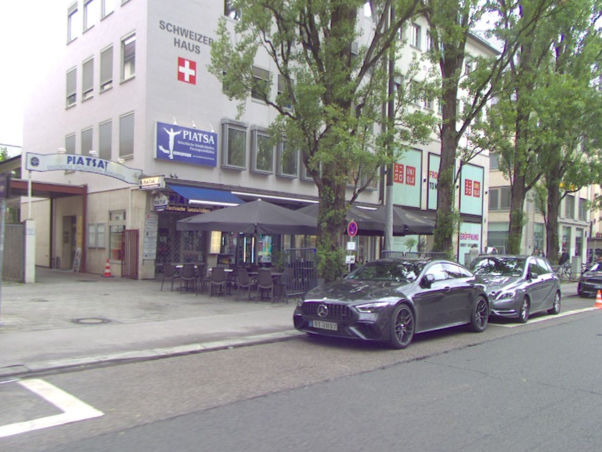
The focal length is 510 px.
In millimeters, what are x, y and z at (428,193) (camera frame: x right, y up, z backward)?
(8063, 1985, -34775)

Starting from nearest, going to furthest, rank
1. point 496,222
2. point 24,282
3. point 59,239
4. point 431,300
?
point 431,300 → point 24,282 → point 59,239 → point 496,222

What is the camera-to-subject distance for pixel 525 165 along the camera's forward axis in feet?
71.9

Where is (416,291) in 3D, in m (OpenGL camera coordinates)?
(1.92, -1.07, -8.97)

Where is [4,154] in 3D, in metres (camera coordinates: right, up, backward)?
(-37.18, 8.84, -60.11)

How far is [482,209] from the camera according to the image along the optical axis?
40856 mm

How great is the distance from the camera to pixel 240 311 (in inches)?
452

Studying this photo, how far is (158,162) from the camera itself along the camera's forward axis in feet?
63.4

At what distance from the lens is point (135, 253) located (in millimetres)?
19084

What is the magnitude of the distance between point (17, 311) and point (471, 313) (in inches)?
363

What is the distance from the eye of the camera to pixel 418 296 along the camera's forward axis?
8613mm

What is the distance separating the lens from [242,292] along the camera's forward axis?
15.7 meters

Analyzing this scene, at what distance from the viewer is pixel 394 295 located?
27.4 feet

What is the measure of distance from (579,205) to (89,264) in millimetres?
52741

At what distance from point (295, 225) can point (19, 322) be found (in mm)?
8704

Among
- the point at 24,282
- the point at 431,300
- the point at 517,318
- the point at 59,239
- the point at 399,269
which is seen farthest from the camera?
the point at 59,239

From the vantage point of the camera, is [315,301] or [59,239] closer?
[315,301]

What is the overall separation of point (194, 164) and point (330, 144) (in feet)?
31.6

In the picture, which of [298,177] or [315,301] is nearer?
[315,301]

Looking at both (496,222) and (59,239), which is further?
(496,222)

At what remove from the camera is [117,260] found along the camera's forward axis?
20148 millimetres

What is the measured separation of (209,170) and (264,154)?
144 inches

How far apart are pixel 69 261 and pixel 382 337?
20.6m
